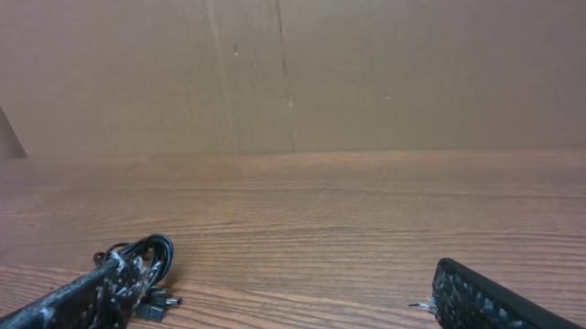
<question>Would you say point (x=504, y=89) or point (x=30, y=24) is farther from the camera?</question>
<answer>Point (x=30, y=24)</answer>
<question>Which of point (x=543, y=264) or point (x=459, y=79) is the shorter distance from the camera?</question>
<answer>Point (x=543, y=264)</answer>
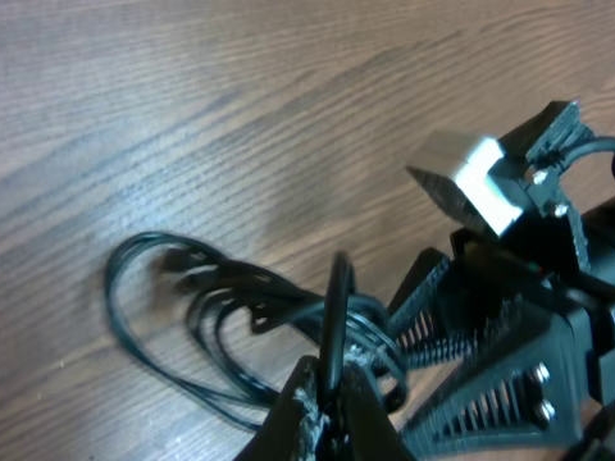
<question>Would you say point (x=326, y=231) or point (x=424, y=65) is farther from the camera?</question>
<answer>Point (x=424, y=65)</answer>
<question>Which of point (x=506, y=206) or point (x=467, y=311) is the shorter distance from the camera?</question>
<answer>Point (x=506, y=206)</answer>
